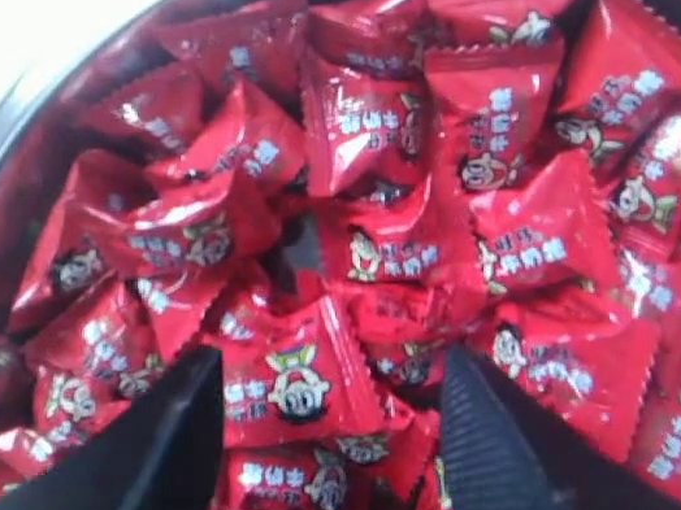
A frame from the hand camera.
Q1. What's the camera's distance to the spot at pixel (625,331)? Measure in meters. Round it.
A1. 0.14

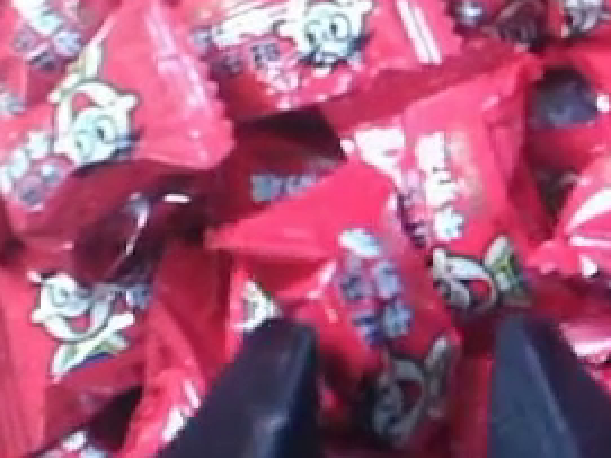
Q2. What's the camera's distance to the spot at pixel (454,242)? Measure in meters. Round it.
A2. 0.14

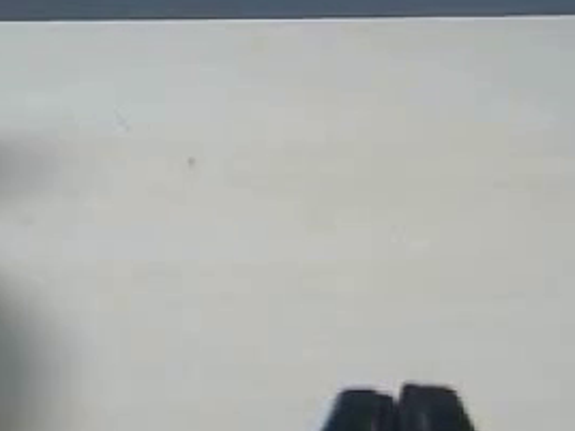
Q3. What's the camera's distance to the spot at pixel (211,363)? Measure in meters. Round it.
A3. 0.41

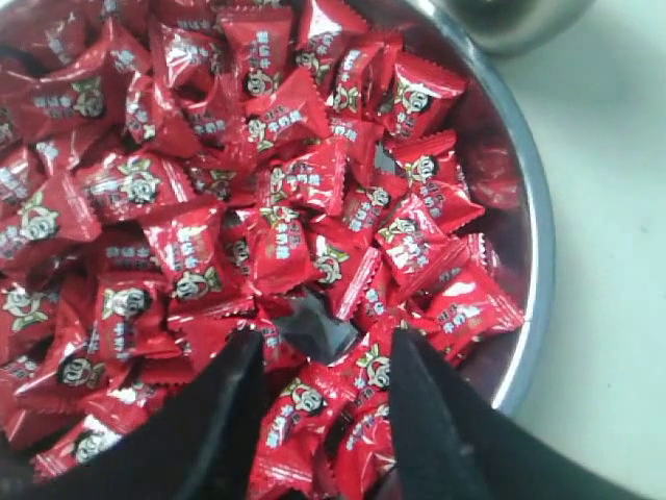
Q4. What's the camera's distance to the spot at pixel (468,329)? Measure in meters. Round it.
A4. 0.18

